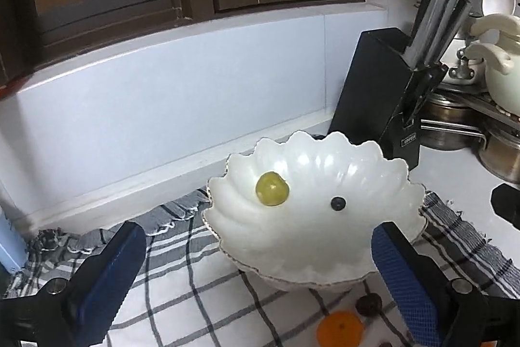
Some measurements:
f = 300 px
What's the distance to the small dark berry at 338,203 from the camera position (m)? 0.408 m
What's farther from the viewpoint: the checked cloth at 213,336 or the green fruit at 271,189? The green fruit
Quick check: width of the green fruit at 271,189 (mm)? 49 mm
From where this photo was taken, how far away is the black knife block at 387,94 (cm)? 39.7 cm
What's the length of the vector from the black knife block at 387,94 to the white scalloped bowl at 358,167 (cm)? 12.1 cm
